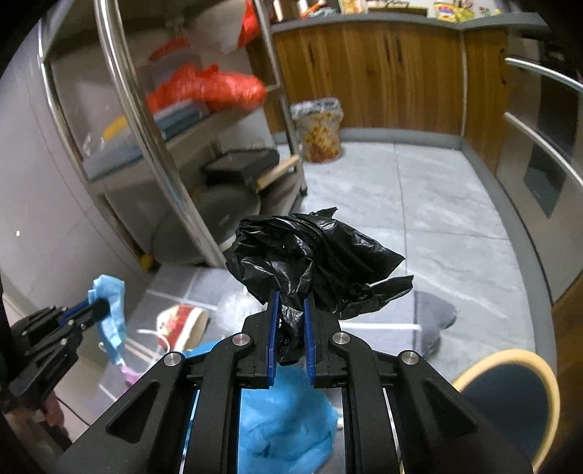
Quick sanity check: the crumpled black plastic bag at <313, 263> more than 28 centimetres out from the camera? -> no
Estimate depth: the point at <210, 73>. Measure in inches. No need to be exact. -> 15 inches
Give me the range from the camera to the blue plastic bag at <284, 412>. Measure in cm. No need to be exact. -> 17 centimetres
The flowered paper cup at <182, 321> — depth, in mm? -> 304 millimetres
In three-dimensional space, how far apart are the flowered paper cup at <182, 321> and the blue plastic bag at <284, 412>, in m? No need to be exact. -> 0.22 metres
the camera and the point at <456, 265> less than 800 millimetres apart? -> yes
